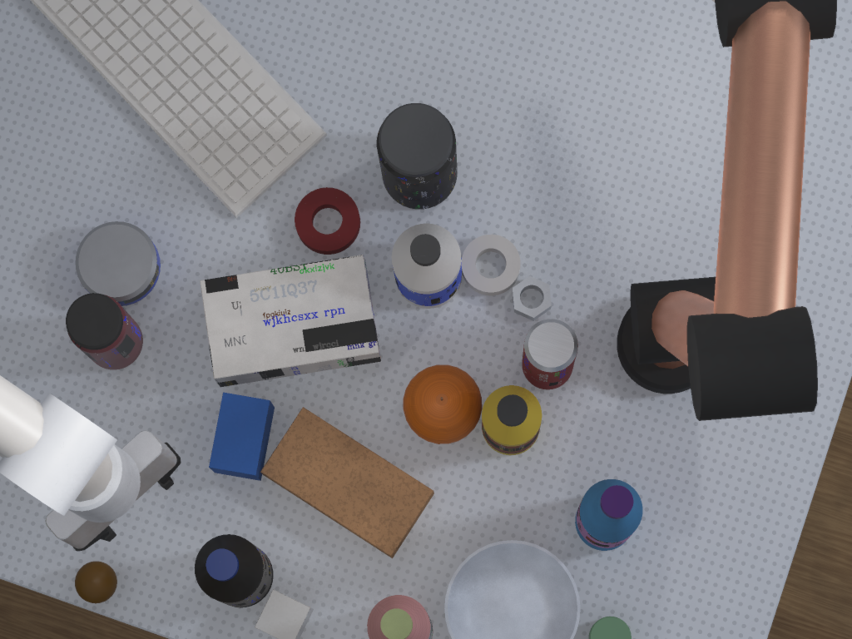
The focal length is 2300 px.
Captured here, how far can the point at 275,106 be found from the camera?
2.422 meters

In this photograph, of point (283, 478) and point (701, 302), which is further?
point (283, 478)

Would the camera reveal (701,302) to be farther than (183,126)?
No

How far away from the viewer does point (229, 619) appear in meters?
2.350

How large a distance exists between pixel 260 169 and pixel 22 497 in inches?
16.59

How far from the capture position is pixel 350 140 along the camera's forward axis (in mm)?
2431

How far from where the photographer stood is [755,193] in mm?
1742

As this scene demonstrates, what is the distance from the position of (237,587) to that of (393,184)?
43.9 centimetres

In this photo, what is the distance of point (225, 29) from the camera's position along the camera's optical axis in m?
2.441

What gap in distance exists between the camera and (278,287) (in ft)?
7.689

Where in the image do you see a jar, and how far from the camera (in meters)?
[418,156], 2.269 meters

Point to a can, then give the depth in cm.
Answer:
[549, 354], 225.2 cm

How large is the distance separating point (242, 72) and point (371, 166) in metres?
0.169

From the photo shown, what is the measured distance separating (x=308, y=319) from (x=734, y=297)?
2.344ft

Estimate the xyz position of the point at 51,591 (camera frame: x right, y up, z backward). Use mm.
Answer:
(-385, -280, -2359)

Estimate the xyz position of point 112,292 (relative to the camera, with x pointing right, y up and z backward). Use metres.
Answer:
(-0.324, 0.028, -2.374)

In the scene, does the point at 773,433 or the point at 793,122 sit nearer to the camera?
the point at 793,122

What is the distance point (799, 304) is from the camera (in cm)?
239.0

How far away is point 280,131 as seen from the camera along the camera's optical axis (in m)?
2.417
